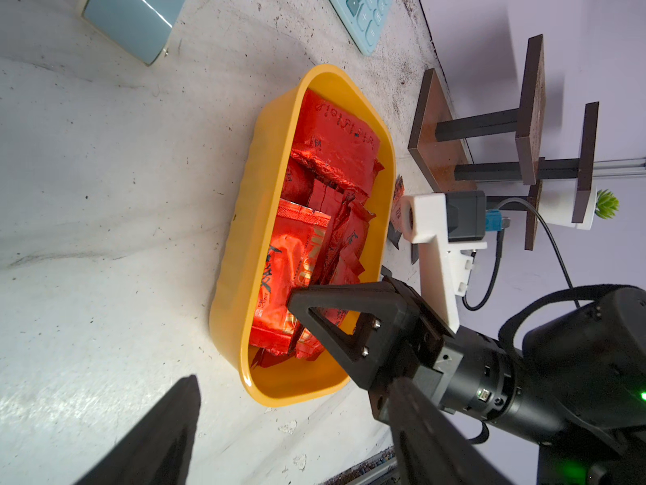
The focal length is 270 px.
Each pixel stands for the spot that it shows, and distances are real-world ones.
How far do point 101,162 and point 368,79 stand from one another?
0.33 meters

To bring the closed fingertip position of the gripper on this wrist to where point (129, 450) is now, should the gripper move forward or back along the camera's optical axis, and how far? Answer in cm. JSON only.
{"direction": "back", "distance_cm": 3.7}

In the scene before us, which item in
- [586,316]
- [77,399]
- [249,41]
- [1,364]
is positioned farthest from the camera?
[249,41]

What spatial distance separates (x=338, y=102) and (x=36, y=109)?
209 mm

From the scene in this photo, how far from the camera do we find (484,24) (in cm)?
47.7

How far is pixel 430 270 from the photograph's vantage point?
0.637 feet

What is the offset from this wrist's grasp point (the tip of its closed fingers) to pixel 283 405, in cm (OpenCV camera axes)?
(-2.0, 6.0, 9.9)

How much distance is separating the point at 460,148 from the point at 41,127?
2.398 ft

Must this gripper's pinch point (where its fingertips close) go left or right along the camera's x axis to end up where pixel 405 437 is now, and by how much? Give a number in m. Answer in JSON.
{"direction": "right", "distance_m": 0.035}

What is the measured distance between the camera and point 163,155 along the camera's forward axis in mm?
176

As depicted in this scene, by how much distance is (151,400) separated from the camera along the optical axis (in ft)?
0.60

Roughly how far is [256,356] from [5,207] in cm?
18.1

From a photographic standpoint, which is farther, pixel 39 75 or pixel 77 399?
pixel 77 399

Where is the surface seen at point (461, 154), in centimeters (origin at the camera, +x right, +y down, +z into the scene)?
(33.0, -19.9, 69.1)

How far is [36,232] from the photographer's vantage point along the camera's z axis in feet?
0.43

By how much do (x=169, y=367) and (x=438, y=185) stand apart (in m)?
0.56

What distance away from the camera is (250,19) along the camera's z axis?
0.22m

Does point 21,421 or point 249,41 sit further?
point 249,41

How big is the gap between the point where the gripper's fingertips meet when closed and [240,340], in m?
0.08

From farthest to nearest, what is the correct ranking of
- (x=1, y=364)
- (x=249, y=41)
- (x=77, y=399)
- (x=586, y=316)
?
(x=249, y=41) → (x=586, y=316) → (x=77, y=399) → (x=1, y=364)

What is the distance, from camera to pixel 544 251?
761 millimetres

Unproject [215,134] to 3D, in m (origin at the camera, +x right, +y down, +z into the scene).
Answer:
(-0.085, -0.079, 0.206)

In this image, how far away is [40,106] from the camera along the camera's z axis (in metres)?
0.13

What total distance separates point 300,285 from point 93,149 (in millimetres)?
155

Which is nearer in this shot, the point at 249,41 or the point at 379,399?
the point at 379,399

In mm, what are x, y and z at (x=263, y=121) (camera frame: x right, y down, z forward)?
(-48, -89, 210)

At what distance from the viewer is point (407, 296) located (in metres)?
0.20
